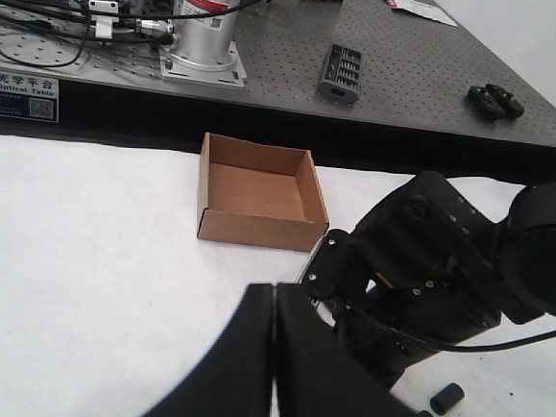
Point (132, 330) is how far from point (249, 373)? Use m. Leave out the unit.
0.412
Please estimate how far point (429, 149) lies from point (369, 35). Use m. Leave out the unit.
0.384
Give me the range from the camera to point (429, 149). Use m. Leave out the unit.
0.846
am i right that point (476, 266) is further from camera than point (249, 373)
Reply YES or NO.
YES
